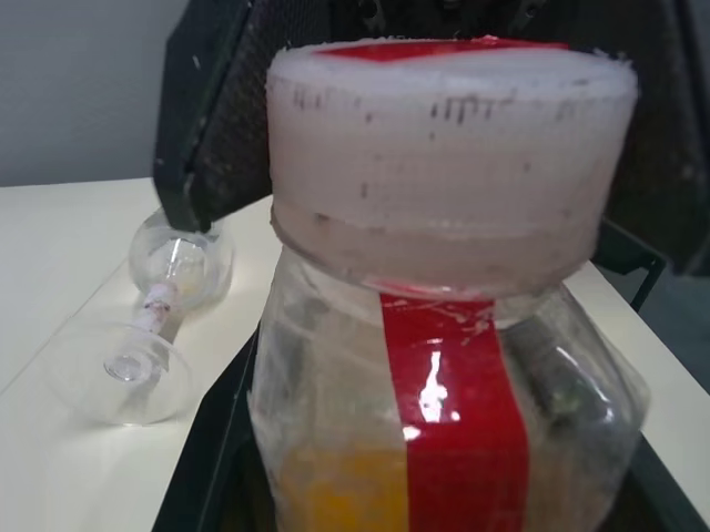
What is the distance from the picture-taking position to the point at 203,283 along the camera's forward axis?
0.34 m

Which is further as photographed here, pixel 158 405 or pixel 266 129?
pixel 158 405

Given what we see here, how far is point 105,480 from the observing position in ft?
0.70

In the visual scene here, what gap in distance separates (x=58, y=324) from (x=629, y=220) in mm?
370

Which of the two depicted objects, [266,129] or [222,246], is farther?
[222,246]

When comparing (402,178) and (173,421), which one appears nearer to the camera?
(402,178)

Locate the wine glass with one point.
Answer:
(149, 323)

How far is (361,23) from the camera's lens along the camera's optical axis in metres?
0.08

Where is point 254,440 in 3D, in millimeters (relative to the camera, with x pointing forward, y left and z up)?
(61, 14, -24)

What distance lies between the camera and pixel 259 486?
0.204 ft

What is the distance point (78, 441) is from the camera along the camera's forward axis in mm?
234

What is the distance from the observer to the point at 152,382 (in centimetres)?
25.9

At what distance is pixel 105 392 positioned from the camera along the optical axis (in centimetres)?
25.3

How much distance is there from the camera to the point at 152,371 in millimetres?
262

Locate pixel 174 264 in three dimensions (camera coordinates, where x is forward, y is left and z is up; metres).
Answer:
(0.333, 0.137, 0.004)

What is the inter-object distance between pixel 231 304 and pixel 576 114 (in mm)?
296

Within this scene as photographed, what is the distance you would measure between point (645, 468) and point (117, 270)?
0.40m

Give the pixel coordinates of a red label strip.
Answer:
[444, 409]
